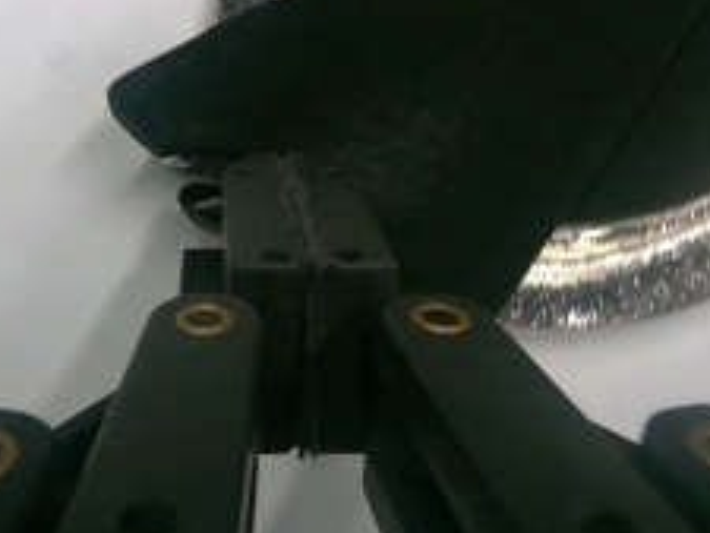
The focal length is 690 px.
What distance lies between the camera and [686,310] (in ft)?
0.422

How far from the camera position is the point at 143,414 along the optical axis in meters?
0.060

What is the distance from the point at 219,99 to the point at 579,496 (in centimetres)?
8.0

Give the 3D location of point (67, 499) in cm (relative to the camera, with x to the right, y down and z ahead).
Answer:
(-2.7, 2.2, 6.1)

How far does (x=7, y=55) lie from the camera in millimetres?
118

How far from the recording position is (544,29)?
0.430 feet

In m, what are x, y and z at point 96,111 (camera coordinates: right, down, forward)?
(-0.047, -0.028, 0.118)

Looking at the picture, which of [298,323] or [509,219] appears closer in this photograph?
[298,323]

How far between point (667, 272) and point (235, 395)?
0.091m

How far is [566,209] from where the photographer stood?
0.116 m

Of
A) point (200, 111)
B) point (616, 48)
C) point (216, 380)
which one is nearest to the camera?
point (216, 380)

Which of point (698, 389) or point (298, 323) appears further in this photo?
point (698, 389)

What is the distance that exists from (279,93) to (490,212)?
39mm

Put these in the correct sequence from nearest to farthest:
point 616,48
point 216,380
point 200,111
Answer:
point 216,380 → point 200,111 → point 616,48

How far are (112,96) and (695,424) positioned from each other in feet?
0.301

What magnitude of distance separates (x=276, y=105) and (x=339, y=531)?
0.221 ft

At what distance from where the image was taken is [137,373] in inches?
2.56

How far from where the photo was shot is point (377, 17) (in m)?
0.124

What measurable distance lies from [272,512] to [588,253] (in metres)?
0.063

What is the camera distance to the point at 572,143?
0.122 metres

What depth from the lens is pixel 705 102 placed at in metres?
0.133

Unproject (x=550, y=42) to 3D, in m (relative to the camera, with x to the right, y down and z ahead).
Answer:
(0.035, -0.041, 0.130)
